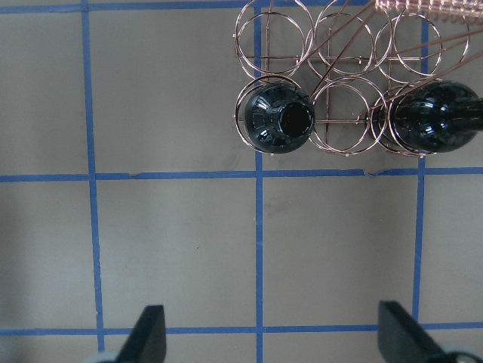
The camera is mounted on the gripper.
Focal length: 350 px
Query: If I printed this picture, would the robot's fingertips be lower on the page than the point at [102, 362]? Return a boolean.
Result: False.
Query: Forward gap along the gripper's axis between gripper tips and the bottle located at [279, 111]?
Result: It's 9.9cm.
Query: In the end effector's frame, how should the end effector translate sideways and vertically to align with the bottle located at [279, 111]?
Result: It's 1.4cm to the right and 10.0cm up.
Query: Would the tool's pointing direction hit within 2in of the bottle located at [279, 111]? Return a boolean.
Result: False
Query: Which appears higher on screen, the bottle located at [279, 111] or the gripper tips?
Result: The bottle located at [279, 111] is higher in the image.
